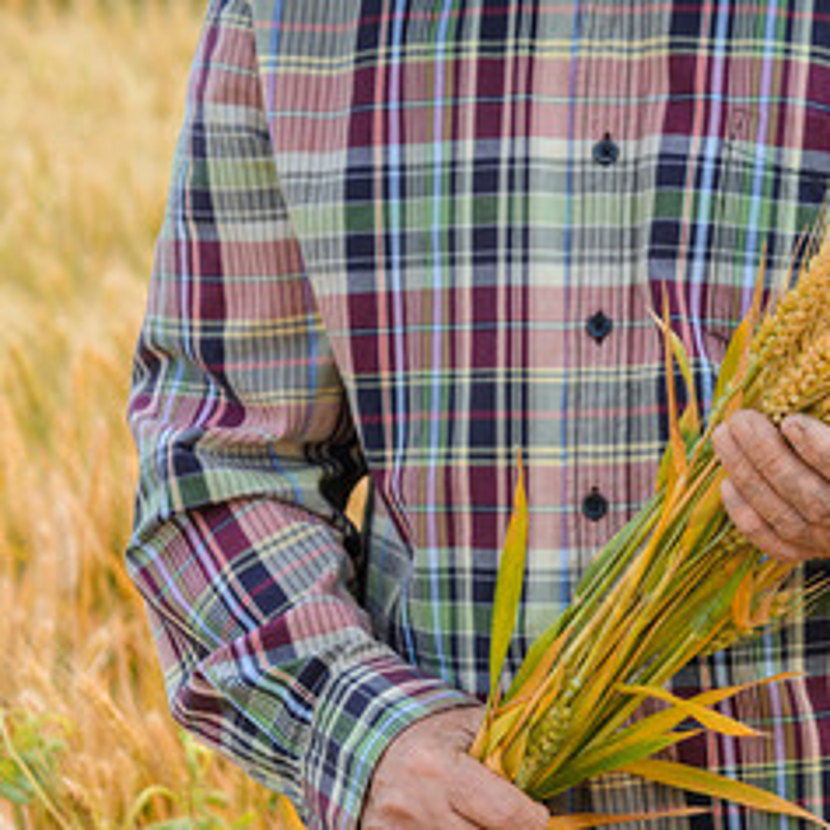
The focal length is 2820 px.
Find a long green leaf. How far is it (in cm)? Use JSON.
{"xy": [509, 583], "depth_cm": 134.9}
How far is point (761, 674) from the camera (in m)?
1.396
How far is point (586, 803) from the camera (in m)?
1.418
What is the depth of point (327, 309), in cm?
143.1
